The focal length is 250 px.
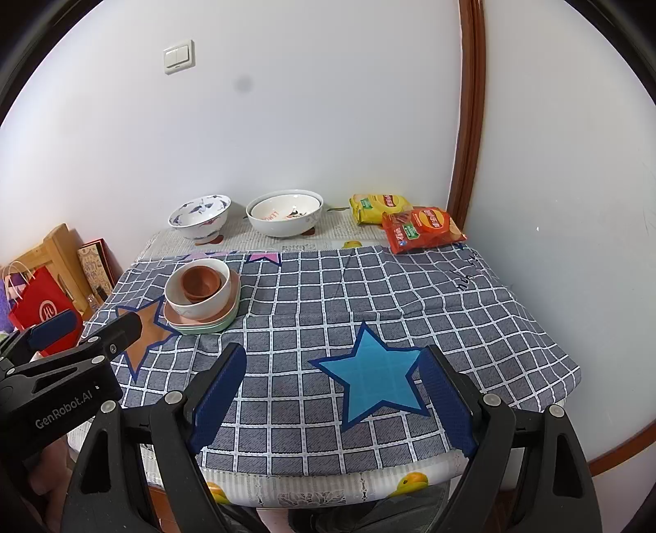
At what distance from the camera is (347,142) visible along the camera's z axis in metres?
0.63

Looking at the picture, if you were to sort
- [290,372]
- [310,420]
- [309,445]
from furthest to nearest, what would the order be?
[290,372], [310,420], [309,445]

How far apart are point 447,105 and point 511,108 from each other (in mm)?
209

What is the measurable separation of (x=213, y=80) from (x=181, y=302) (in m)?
0.57

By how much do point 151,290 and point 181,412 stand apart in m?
0.50

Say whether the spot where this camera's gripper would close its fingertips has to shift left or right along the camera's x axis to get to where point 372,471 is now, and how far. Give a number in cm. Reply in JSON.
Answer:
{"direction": "right", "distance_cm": 4.5}

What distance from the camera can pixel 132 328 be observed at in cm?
11.8

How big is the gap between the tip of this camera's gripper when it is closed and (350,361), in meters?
0.24

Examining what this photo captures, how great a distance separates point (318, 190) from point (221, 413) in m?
0.69

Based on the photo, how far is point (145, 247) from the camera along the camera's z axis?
0.60m

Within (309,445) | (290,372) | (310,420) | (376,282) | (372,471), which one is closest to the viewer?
(372,471)

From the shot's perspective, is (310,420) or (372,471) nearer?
(372,471)

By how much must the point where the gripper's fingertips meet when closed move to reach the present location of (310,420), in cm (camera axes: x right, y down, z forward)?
(-2.9, 14.2, 15.5)

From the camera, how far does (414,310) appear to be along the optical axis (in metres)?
0.41

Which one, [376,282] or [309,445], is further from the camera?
[376,282]

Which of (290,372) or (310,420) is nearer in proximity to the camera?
(310,420)

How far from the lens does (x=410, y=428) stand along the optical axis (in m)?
0.27

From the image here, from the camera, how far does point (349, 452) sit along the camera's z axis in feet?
0.82

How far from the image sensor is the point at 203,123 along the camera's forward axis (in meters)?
0.53

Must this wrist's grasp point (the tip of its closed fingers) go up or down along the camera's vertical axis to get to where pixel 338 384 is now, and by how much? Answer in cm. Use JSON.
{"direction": "down", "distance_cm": 10.6}

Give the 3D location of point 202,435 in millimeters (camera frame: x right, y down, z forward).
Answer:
(-44, 52, 65)

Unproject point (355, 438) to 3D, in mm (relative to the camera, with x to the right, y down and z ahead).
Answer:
(28, 194, 265)

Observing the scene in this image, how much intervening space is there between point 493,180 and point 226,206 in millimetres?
748

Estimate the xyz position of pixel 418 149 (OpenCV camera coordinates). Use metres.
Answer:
(0.256, -0.389, 0.652)

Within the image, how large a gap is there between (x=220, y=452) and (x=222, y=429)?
34 millimetres

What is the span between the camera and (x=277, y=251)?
551 mm

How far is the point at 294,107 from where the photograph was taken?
0.55 metres
